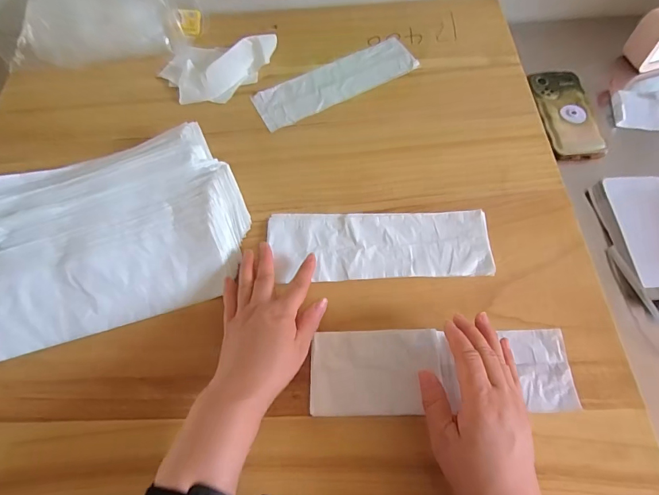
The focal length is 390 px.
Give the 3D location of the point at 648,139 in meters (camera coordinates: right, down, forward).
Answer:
(0.614, -0.207, 0.739)

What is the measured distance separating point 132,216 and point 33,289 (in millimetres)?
126

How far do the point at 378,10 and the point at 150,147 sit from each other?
16.43 inches

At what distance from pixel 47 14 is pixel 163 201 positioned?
369mm

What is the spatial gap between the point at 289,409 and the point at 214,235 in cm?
19.8

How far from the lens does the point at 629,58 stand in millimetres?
617

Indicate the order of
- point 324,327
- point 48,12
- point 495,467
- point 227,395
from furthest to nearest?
point 48,12
point 324,327
point 227,395
point 495,467

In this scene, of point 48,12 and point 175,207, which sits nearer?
point 175,207

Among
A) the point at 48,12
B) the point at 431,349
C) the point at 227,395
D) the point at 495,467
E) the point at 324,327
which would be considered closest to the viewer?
the point at 495,467

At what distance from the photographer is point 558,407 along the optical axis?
0.36m

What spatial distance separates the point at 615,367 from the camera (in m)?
0.37

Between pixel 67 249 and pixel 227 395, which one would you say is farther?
pixel 67 249

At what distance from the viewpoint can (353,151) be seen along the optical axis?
52.1 centimetres

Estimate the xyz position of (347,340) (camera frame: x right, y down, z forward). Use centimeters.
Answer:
(1.8, 9.4, 39.9)

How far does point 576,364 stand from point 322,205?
32.4 cm

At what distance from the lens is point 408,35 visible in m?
0.62

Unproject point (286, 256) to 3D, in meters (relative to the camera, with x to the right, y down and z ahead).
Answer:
(-0.049, 0.010, 0.452)

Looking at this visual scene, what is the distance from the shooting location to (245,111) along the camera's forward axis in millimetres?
566

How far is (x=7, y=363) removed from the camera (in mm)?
422

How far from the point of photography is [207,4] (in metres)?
0.65

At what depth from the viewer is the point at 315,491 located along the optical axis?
0.34 m

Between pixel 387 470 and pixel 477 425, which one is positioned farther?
pixel 387 470

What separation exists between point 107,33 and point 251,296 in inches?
18.93
